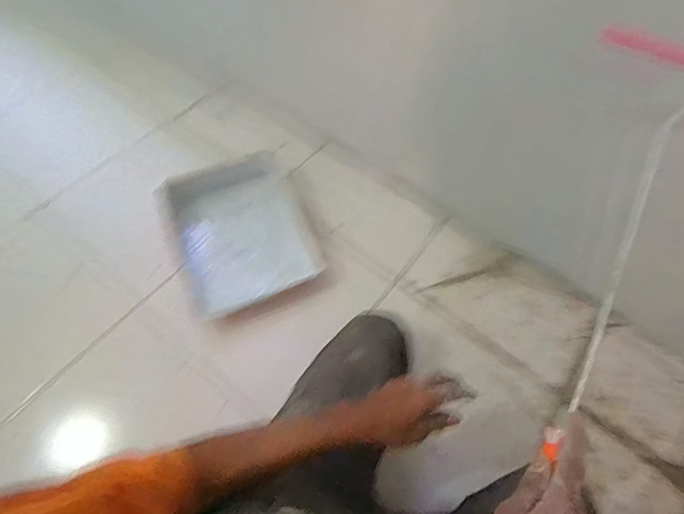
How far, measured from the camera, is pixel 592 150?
79.6cm

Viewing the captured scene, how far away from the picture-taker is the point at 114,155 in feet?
3.463

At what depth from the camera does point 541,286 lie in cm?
87.0

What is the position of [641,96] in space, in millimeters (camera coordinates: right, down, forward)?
(564, -301, 719)

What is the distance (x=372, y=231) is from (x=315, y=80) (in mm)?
462

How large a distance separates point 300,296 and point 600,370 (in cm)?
64.4

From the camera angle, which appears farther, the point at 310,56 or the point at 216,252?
the point at 310,56

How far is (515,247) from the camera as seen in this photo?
92.6 cm

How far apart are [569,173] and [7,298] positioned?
146.3 centimetres

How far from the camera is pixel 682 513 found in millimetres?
686

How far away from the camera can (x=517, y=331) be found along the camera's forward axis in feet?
2.748

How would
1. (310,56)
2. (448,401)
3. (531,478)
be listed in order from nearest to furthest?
(531,478), (448,401), (310,56)

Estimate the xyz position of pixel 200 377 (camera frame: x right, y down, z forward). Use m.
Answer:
(-0.286, 0.242, 0.795)

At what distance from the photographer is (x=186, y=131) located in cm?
119.0

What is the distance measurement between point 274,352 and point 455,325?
39.4cm

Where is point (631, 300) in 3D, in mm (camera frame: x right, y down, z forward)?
(581, 86, 778)

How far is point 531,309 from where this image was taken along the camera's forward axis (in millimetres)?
852

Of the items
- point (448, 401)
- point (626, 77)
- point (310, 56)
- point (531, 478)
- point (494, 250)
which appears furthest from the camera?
point (310, 56)

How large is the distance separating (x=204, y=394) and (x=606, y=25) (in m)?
1.043

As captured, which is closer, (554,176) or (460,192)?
(554,176)

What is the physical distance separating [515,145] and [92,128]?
104.9 centimetres

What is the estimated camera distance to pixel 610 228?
31.59 inches

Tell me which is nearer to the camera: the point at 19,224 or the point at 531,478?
the point at 531,478
